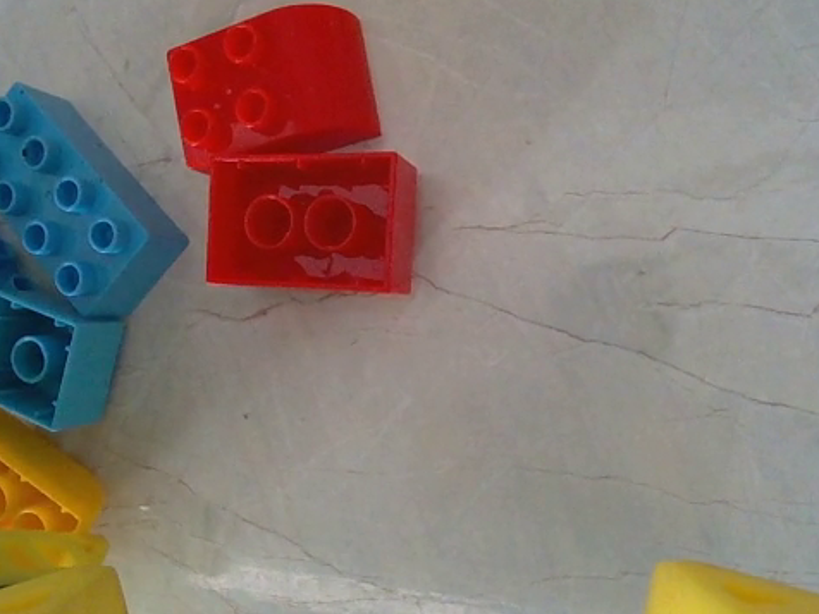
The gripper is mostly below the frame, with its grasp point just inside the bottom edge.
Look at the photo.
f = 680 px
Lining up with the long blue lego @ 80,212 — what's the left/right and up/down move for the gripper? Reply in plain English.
The gripper is lined up with the long blue lego @ 80,212 once it moves 0.08 meters to the left and 0.02 meters up.

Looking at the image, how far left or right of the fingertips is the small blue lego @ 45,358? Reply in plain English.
The left-right offset of the small blue lego @ 45,358 with respect to the end effector is 0.09 meters to the left.

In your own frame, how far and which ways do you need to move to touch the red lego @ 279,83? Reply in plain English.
The hand-frame displacement from the fingertips to the red lego @ 279,83 is 0.02 meters to the left, 0.06 meters up and 0.11 meters forward.

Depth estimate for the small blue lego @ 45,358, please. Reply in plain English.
The camera depth at the small blue lego @ 45,358 is 0.19 meters.

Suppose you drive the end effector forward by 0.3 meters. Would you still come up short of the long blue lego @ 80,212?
No.

